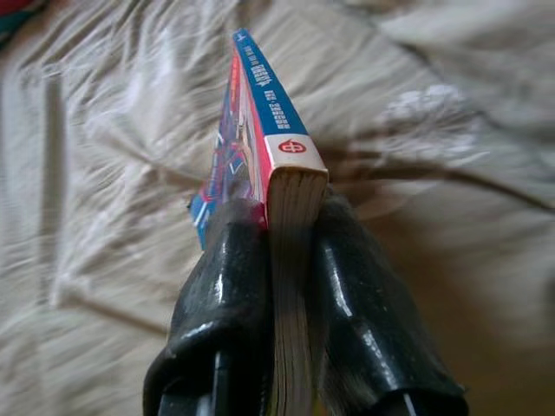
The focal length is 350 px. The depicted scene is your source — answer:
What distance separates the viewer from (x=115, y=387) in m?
0.264

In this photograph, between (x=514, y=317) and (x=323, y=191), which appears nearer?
(x=323, y=191)

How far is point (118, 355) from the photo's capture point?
27.5 cm

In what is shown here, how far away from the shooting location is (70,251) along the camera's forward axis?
0.360 meters

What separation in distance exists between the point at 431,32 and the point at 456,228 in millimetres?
104

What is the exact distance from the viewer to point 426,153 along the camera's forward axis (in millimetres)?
198

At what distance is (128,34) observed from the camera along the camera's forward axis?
0.497 m

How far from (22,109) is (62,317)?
451 millimetres

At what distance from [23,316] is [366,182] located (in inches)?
14.71

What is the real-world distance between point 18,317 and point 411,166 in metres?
0.412

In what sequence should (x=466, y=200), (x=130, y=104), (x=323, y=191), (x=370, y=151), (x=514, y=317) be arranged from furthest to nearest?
(x=130, y=104) > (x=370, y=151) > (x=466, y=200) > (x=514, y=317) > (x=323, y=191)

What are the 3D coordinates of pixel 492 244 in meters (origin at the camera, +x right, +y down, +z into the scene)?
(0.107, 0.020, 0.169)

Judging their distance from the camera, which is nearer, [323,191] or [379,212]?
[323,191]

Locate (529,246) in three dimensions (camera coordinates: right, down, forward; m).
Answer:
(0.120, 0.020, 0.161)

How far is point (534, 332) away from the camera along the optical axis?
150 millimetres

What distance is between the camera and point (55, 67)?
588 mm

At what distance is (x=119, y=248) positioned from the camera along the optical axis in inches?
12.52
